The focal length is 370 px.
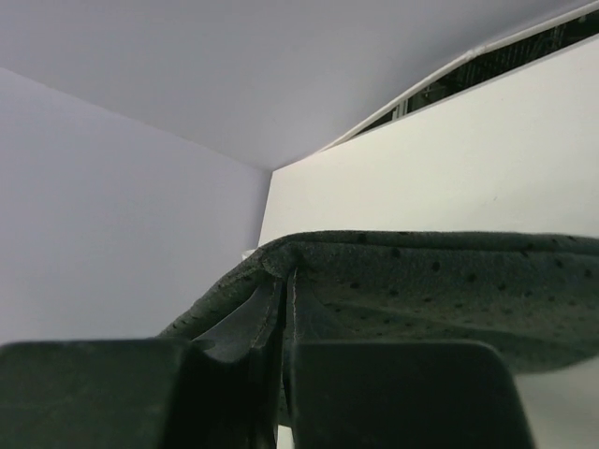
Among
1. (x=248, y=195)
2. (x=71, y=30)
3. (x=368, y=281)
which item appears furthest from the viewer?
(x=248, y=195)

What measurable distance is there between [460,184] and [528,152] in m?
0.098

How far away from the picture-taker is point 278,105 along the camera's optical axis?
77.4 centimetres

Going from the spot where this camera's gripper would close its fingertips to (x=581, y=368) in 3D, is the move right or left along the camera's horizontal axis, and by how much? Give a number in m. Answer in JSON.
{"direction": "right", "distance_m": 0.281}

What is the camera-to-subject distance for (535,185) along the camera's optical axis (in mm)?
452

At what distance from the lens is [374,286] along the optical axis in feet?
0.544

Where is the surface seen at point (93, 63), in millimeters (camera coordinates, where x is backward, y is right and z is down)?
(-700, -406, -317)

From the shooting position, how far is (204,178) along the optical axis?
38.03 inches

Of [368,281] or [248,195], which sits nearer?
[368,281]

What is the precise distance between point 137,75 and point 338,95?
0.402 m

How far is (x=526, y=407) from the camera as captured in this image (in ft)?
1.268

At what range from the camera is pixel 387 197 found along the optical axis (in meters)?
0.654

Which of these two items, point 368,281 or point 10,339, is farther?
point 10,339

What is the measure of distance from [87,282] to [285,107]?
1.838 feet

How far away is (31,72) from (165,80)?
0.279 m

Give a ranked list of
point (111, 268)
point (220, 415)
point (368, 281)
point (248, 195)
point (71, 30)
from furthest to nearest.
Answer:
1. point (248, 195)
2. point (111, 268)
3. point (71, 30)
4. point (368, 281)
5. point (220, 415)

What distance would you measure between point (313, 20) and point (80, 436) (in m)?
0.633

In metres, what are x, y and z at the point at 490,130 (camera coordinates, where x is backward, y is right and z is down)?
(-0.529, 0.270, -0.140)

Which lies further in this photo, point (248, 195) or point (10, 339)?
point (248, 195)

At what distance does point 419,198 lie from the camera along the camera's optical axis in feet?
1.945

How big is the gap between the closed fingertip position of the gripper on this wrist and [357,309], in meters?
0.044

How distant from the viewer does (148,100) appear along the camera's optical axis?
797 mm

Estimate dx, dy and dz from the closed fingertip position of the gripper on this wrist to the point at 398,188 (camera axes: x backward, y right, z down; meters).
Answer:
(-0.489, 0.169, -0.086)

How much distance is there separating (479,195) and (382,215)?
17.6cm

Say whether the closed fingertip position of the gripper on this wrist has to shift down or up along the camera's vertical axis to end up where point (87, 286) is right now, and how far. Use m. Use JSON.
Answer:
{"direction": "down", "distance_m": 0.107}

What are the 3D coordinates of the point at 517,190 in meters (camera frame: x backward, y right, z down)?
(-0.469, 0.274, -0.047)

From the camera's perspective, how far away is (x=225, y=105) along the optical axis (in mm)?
789
